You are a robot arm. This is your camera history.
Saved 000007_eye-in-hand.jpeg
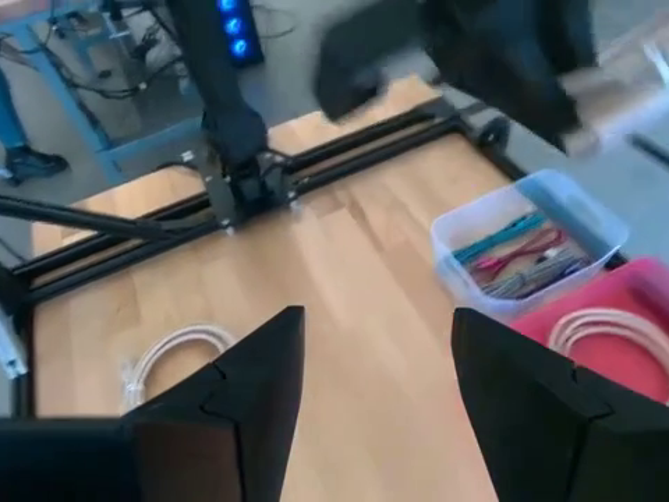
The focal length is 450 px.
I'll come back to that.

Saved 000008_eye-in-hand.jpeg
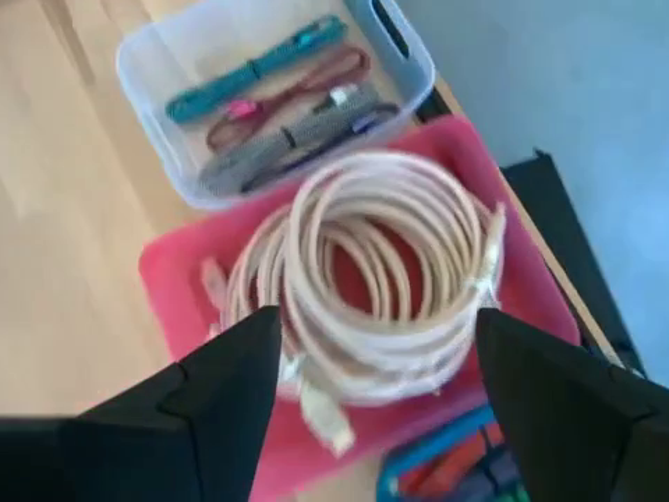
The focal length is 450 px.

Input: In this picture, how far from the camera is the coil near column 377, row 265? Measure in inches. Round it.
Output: 12 inches
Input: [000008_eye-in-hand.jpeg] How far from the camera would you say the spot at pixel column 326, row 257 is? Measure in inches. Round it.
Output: 12 inches
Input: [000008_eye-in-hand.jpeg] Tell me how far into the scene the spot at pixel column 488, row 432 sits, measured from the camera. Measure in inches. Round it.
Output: 12 inches
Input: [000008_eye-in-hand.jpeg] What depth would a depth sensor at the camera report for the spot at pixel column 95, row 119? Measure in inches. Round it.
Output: 15 inches
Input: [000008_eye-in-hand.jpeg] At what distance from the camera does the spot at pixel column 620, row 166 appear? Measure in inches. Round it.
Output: 51 inches
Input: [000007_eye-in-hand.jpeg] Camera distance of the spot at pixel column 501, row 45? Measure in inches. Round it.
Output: 8 inches
